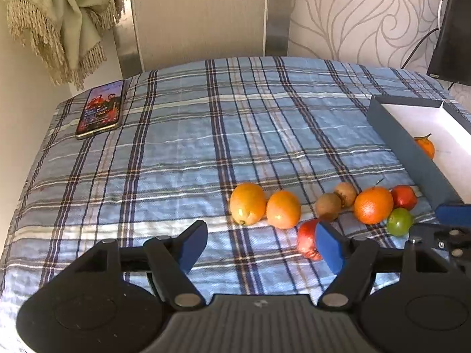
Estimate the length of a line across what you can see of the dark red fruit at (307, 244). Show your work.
True size ≈ 3.0 cm
Endpoints: (306, 221), (308, 259)
Size in the image = √((308 - 306)² + (259 - 221)²) = 38 px
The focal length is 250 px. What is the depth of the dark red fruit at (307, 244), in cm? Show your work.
Depth = focal length · true size / size in the image = 250 · 3.0 / 38 = 19.7 cm
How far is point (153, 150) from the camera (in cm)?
28.1
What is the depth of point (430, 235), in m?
0.149
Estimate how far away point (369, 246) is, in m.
0.090
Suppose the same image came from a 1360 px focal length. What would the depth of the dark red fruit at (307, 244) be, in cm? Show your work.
Depth = focal length · true size / size in the image = 1360 · 3.0 / 38 = 107.4 cm
